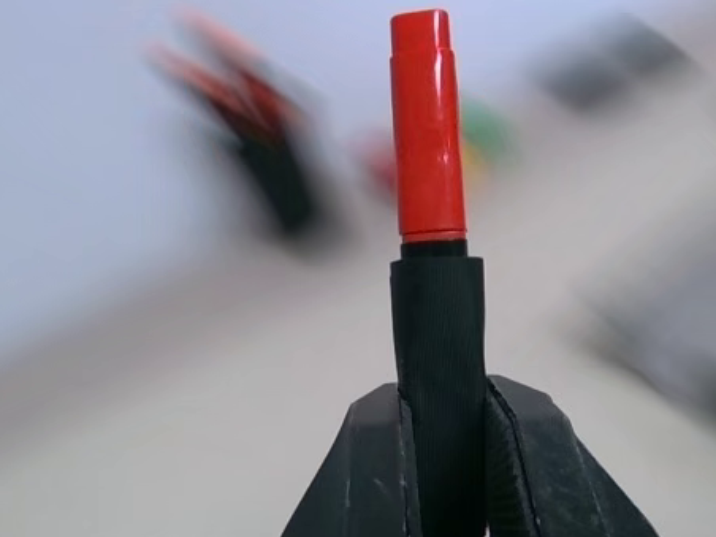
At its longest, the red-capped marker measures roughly 1.4 inches.
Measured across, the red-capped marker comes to 0.4 inches.
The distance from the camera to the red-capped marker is 3.7 inches.
